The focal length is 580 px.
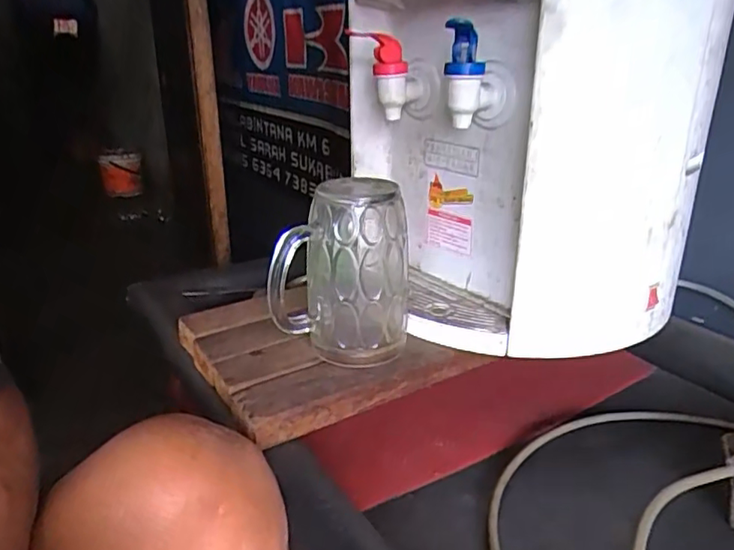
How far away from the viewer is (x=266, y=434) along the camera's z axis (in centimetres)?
37.8

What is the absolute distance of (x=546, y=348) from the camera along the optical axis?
445mm

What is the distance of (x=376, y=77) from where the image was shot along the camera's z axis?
461mm

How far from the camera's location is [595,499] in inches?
15.74

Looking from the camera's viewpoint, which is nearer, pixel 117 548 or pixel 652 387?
pixel 117 548

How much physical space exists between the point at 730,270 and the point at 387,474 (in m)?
0.35

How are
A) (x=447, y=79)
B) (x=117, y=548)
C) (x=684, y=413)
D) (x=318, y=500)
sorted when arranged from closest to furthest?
(x=117, y=548), (x=318, y=500), (x=447, y=79), (x=684, y=413)

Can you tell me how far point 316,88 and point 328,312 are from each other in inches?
30.24

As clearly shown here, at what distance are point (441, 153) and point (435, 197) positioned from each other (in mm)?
40

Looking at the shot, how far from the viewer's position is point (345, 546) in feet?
1.04

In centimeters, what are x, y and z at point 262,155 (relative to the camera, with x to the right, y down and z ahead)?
(-24.4, -27.9, 135.7)

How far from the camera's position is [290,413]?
15.07 inches

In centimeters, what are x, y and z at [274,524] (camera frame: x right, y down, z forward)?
(-5.1, 13.8, 32.0)

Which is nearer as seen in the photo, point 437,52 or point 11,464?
point 11,464

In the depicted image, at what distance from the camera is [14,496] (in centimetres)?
27.3

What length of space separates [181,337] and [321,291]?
6.10 inches

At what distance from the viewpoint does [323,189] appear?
0.41m

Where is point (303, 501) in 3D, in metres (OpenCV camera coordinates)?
(-0.038, 0.133, 0.343)

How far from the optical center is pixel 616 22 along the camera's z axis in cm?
37.7

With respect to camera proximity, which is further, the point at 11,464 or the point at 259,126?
the point at 259,126

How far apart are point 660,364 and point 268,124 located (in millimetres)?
1005

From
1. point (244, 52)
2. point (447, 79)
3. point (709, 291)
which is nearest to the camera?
point (447, 79)

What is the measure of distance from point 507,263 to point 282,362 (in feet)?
0.62
